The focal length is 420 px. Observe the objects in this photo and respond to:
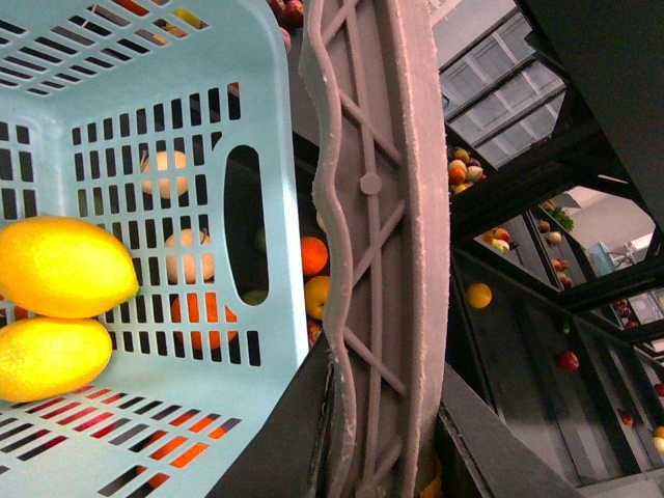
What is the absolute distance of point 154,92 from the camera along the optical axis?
278 mm

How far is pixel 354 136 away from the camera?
0.073 metres

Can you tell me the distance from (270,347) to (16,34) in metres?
0.234

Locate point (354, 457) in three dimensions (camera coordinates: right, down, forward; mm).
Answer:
(4, 34, 70)

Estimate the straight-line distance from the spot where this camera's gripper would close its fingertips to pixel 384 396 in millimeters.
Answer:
31

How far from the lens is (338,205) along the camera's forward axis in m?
0.072

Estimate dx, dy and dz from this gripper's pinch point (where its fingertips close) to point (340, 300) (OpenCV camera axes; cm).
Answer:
(-0.7, -1.4, -3.2)

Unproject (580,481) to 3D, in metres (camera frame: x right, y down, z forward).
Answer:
(0.798, 0.729, 1.314)

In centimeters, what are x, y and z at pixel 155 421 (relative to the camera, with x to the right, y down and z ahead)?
(-10.9, 10.4, 25.5)

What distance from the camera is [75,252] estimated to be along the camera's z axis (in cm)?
26.1

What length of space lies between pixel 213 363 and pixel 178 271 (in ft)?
0.229

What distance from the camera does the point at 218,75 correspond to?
0.855 ft

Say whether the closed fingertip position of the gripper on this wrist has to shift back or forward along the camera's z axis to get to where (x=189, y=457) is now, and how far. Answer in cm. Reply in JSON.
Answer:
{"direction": "forward", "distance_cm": 12.3}

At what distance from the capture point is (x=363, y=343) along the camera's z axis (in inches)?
2.81

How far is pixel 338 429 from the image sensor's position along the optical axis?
2.74 inches

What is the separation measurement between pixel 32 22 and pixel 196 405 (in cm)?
23.8

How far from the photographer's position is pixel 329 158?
2.81 inches

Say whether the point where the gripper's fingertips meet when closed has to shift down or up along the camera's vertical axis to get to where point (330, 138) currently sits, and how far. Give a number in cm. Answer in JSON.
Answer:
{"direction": "up", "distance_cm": 4.1}

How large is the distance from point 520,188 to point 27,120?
3.633 feet

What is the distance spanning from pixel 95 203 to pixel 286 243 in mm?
157

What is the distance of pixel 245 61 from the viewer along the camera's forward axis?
25.2 cm

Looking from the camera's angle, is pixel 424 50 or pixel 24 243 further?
pixel 24 243

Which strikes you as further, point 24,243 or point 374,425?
point 24,243

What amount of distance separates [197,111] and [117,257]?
115 millimetres
